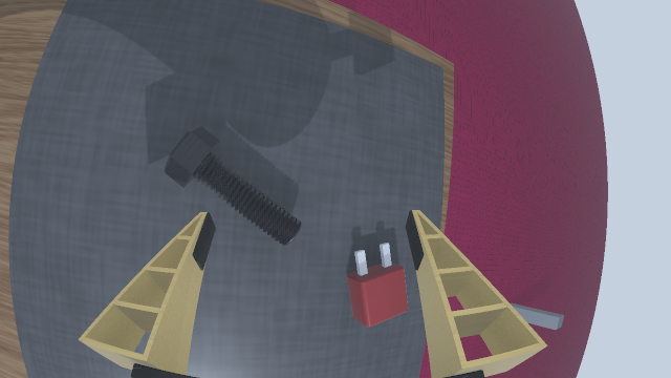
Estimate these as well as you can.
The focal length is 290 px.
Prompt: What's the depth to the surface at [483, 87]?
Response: 57.9 in

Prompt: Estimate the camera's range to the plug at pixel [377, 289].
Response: 7.9 in

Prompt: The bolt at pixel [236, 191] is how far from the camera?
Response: 6.5 in

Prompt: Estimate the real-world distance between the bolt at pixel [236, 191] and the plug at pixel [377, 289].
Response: 4.7 in

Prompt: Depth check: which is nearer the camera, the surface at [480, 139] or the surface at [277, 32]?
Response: The surface at [277, 32]

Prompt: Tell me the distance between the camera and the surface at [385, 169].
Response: 9.3 in

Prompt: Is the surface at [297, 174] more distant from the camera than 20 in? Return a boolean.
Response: False

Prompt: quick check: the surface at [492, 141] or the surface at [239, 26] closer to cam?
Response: The surface at [239, 26]

